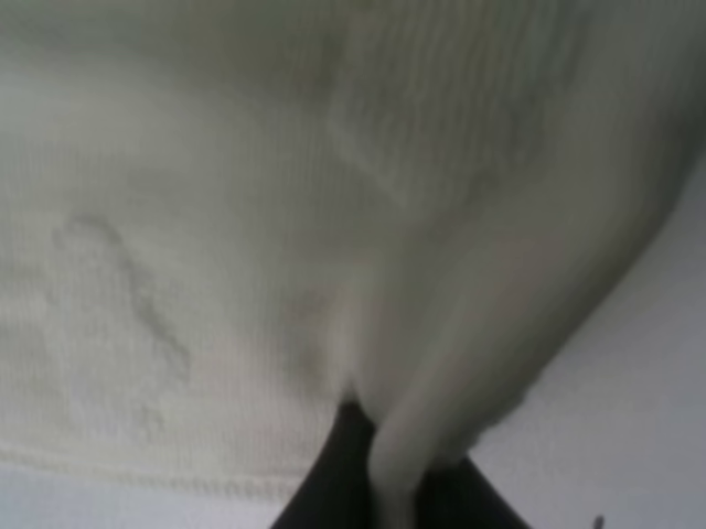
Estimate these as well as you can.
Not the pixel distance, the real one: how far is the surface at (549, 180) from the surface at (533, 456)?
Measured point to point, the surface at (549, 180) and the surface at (533, 456) are 49 mm apart.
The surface at (395, 249) is how far from the surface at (430, 432)?
distance from the surface at (430, 432) to the surface at (395, 249) is roughly 29 mm
From where the camera stands, is the surface at (579, 162) or the surface at (533, 456) closer?
Of the surface at (579, 162) and the surface at (533, 456), the shallower in depth is the surface at (579, 162).
Compute the depth of the surface at (303, 356) in camera coordinates.
The surface at (303, 356) lies at roughly 115 mm from the camera.
From the camera, how far is the surface at (549, 180)?
The depth at the surface at (549, 180) is 98 mm.
What is the depth value of the surface at (430, 432)?
As far as I can tell, the surface at (430, 432) is 106 mm from the camera.
